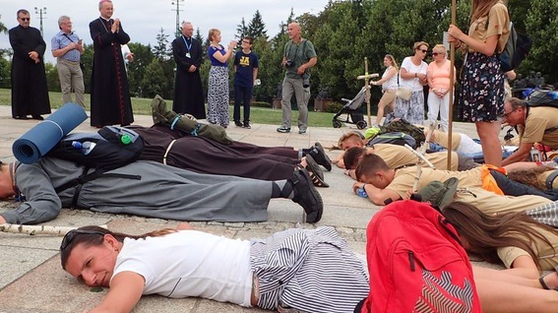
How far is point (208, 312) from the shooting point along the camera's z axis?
92.8 inches

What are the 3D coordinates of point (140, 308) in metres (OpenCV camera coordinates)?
(-0.63, 0.69, 2.33)

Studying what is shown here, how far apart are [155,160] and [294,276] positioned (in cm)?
231

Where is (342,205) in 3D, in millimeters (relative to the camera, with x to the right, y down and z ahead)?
(561, 431, 4689)

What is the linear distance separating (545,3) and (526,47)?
23207 millimetres

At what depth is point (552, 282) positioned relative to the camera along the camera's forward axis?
2.37 meters

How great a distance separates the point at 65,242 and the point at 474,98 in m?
4.01

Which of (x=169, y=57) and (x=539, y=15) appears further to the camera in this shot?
(x=169, y=57)

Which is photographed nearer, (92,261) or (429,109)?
(92,261)

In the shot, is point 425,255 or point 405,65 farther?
point 405,65

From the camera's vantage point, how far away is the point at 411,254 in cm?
171

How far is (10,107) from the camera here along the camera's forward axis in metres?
14.4

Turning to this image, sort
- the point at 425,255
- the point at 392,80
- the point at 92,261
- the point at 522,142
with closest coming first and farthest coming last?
1. the point at 425,255
2. the point at 92,261
3. the point at 522,142
4. the point at 392,80

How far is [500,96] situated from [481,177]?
1254mm

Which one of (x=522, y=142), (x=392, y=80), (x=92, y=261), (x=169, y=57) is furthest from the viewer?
(x=169, y=57)

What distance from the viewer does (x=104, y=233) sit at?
2437mm

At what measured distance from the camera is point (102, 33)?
919 centimetres

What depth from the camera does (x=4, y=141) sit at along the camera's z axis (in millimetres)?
7427

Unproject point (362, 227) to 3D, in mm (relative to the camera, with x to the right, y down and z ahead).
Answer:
(615, 528, 3932)

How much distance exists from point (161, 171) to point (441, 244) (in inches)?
108

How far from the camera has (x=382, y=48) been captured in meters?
33.4

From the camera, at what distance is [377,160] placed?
4.66 meters

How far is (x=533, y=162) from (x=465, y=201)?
2455mm
